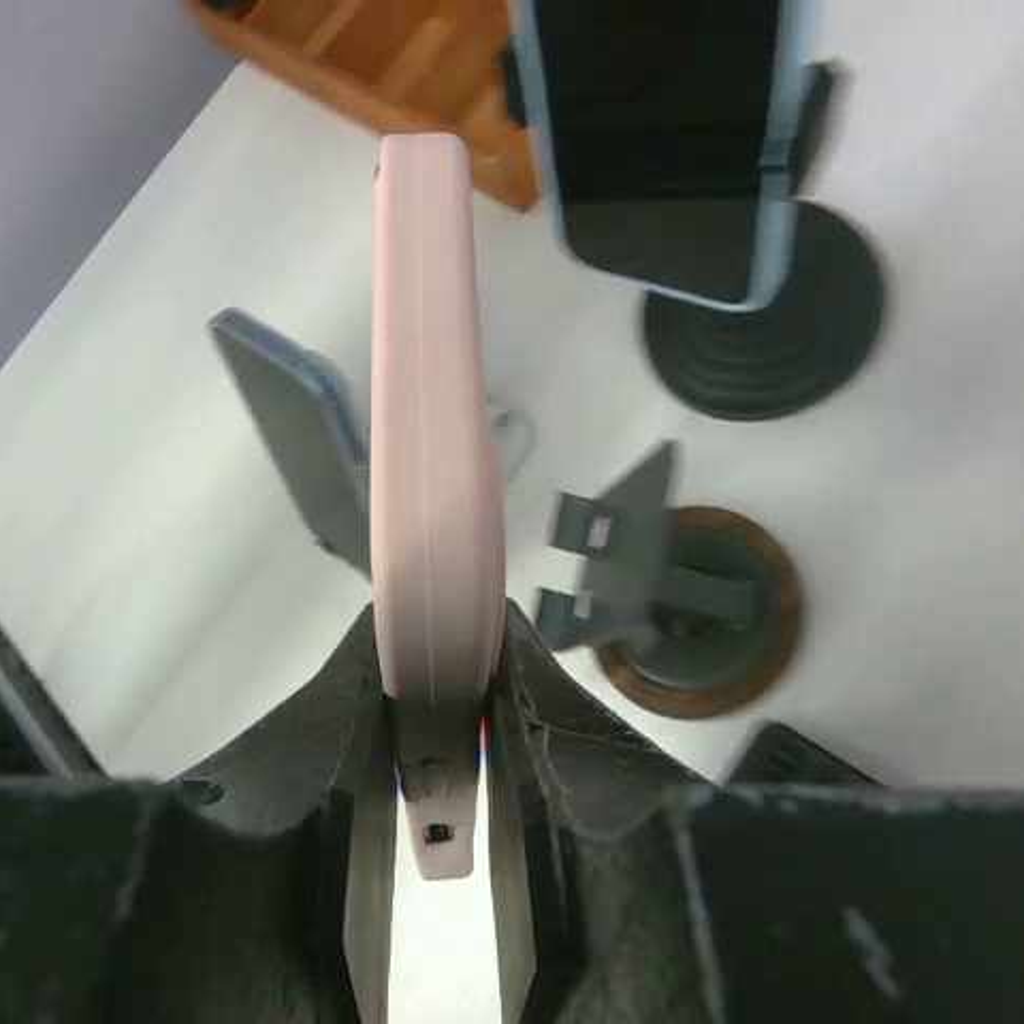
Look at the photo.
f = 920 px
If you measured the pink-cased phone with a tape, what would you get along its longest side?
Estimated 11.4 centimetres.
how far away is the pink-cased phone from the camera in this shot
Looks like 9.4 centimetres.
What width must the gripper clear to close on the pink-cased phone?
Approximately 1.3 centimetres.
